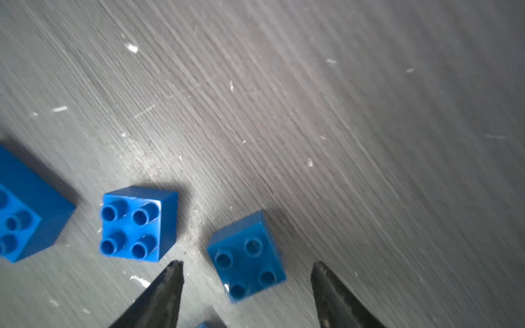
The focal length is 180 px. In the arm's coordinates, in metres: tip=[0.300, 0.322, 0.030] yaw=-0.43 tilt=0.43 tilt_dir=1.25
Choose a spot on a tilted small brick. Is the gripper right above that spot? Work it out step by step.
Tilted small brick: at (247, 256)
Spot straight below the gripper: (257, 269)
Offset right in the picture: about -0.005 m
Offset up in the picture: about 0.009 m
Picture right, in the arm's axes = (cos(yaw), sin(yaw)) = (cos(-0.43), sin(-0.43)) = (0.909, -0.417)
Picture up, in the arm's axes = (-sin(yaw), cos(yaw)) = (0.417, 0.909)
Move = offset right * picture right + offset up * picture up = -0.005 * (0.909, -0.417) + 0.009 * (0.417, 0.909) = (-0.001, 0.010) m
Goal = tip + move = (0.300, 0.322) + (-0.001, 0.010) = (0.299, 0.332) m
Distance to move = sqrt((-0.001)^2 + 0.010^2) = 0.010 m
Lined up (within 0.02 m)? 0.010 < 0.02, so yes
